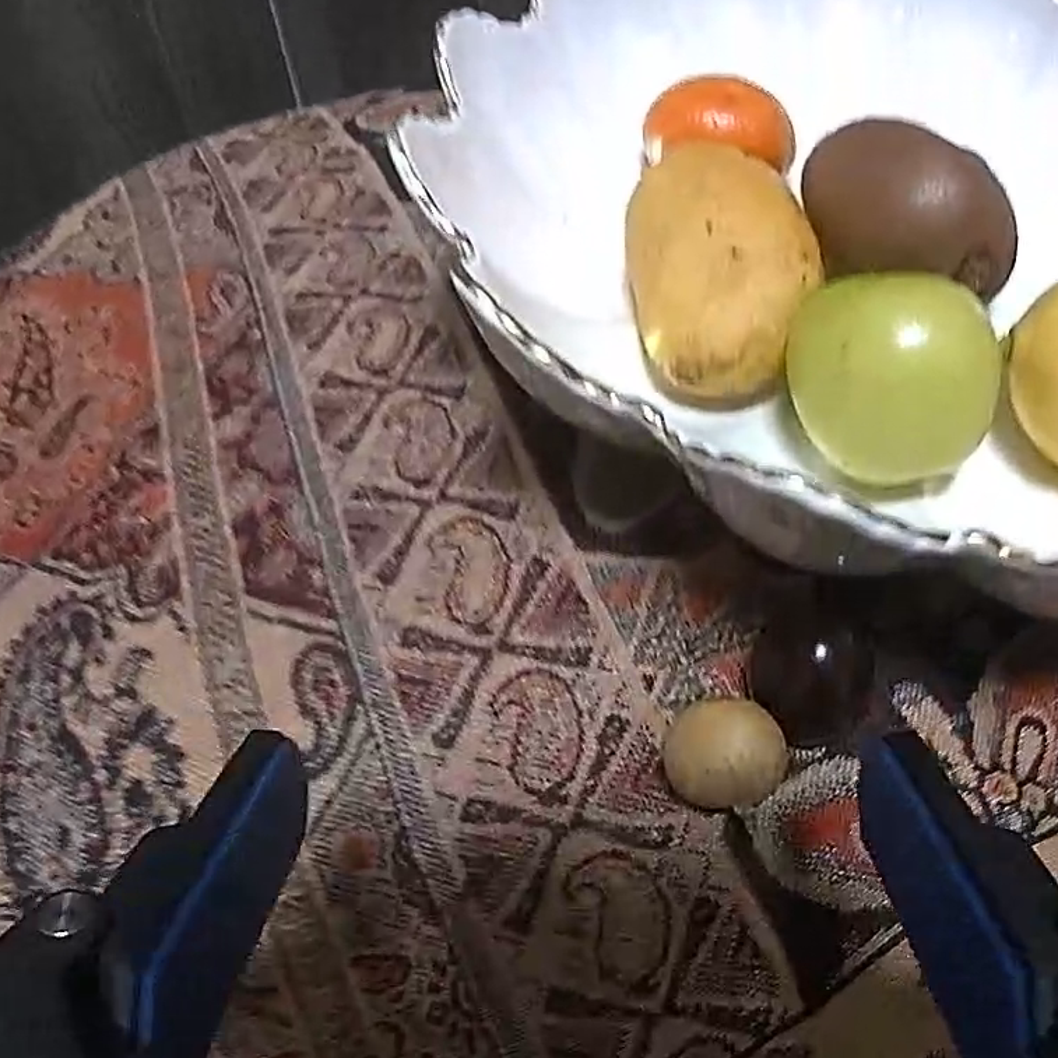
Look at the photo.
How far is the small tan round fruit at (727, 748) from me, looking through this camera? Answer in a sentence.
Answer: The range from the camera to the small tan round fruit at (727, 748) is 148 mm.
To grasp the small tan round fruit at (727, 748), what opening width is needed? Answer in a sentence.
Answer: For the small tan round fruit at (727, 748), the width is 23 mm.
